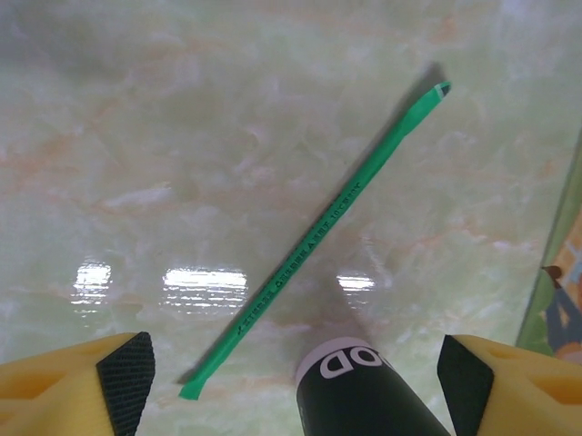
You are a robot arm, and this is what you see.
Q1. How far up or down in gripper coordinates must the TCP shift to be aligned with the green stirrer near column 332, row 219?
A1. down by 2.6cm

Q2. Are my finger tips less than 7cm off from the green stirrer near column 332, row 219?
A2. no

